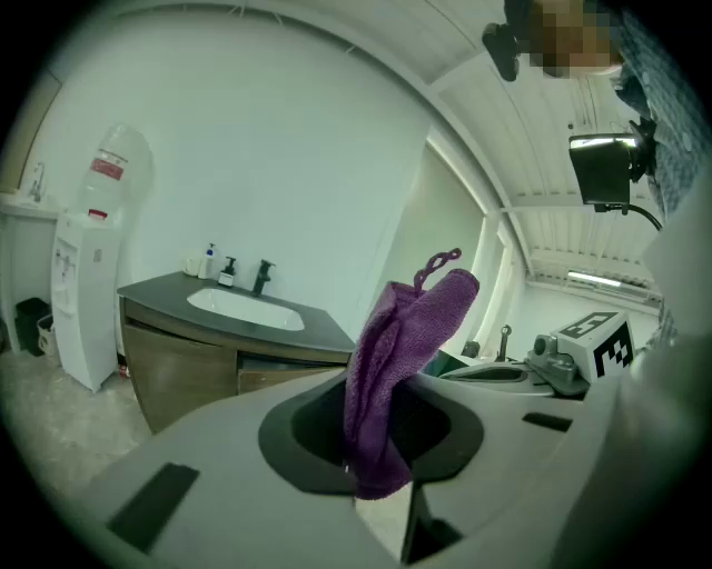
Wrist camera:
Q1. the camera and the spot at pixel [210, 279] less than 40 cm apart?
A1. no

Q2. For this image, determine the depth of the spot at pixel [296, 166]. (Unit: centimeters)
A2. ~79.5 cm

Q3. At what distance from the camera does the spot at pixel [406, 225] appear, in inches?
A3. ~54.7 in

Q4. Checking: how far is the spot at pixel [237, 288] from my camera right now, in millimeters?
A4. ~773 mm

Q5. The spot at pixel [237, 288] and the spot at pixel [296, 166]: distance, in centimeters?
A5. ~74.7 cm

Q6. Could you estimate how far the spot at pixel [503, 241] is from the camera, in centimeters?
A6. ~248.6 cm

